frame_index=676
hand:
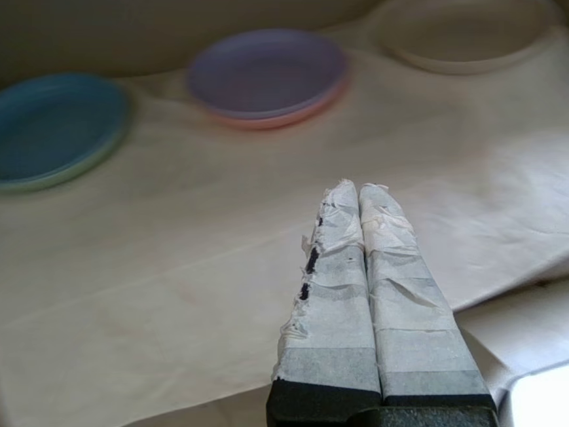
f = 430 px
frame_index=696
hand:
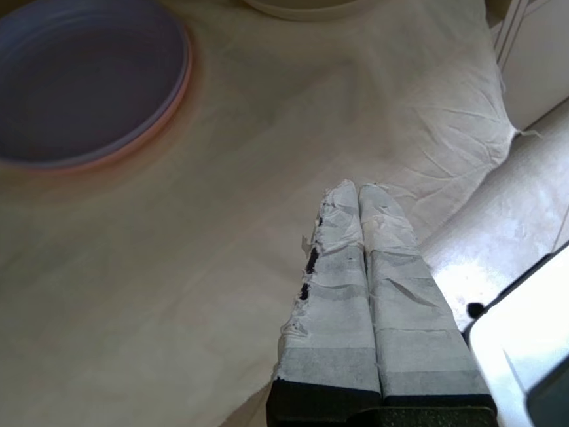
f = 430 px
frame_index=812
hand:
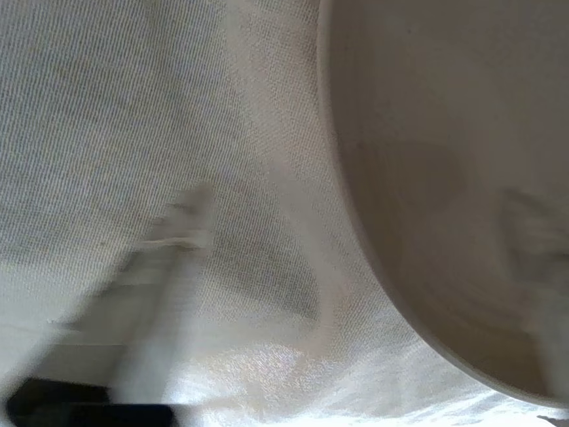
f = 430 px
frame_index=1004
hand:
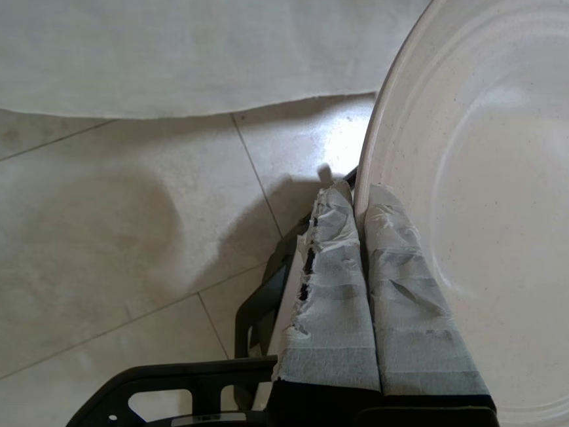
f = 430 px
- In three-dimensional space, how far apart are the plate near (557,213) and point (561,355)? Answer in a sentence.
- The direct distance between the plate near (557,213) and point (561,355) works out to 6.2 centimeters.
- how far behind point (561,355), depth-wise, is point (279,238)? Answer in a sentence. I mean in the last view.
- From the viewpoint, point (279,238) is farther than point (561,355) by approximately 63.7 centimeters.
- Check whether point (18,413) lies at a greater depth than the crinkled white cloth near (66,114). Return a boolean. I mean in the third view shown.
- false
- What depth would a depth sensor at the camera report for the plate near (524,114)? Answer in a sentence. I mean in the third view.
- The camera is separated from the plate near (524,114) by 14.6 centimeters.
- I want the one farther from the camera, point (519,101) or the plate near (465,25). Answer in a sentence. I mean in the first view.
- Of the pair point (519,101) and the plate near (465,25), the one farther out is the plate near (465,25).
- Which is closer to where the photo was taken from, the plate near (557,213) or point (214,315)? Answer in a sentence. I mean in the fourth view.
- The nearer to the camera, of the plate near (557,213) and point (214,315), is the plate near (557,213).
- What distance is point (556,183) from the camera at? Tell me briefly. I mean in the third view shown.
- The picture puts point (556,183) at a depth of 15.2 centimeters.
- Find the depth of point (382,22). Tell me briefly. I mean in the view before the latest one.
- Measured from the camera, point (382,22) is 13.0 centimeters away.
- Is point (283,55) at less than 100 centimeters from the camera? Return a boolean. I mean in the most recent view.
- true
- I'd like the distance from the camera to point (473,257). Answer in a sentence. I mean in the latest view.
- Seen from the camera, point (473,257) lies at a depth of 15.9 centimeters.
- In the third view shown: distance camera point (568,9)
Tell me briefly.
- In camera coordinates, point (568,9) has a depth of 13.8 centimeters.
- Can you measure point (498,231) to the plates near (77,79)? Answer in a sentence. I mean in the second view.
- The actual distance between point (498,231) and the plates near (77,79) is close to 70.9 centimeters.
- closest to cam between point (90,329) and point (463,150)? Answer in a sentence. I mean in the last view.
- Looking at point (90,329) and point (463,150), the camera sits closer to point (463,150).
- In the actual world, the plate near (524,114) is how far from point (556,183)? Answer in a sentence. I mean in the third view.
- The vector from the plate near (524,114) to point (556,183) has a length of 2.9 centimeters.
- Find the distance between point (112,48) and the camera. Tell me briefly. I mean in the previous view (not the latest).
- Measured from the camera, point (112,48) is 13.2 centimeters away.
